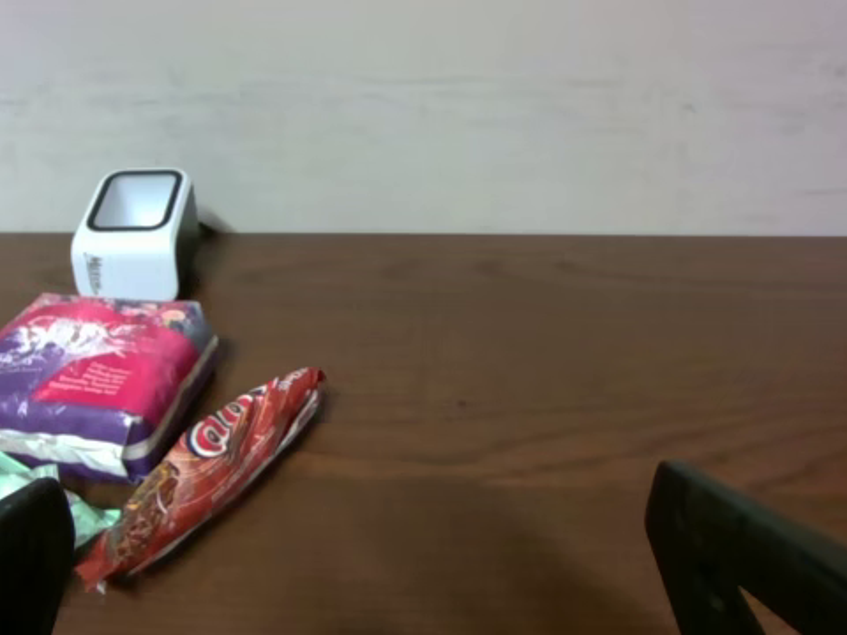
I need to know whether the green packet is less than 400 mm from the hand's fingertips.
Yes
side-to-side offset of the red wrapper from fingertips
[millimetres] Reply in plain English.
Roughly 63 mm left for the red wrapper.
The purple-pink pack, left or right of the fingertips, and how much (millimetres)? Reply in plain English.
Approximately 148 mm left.
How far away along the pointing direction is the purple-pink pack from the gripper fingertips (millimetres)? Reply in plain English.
Estimated 182 mm.
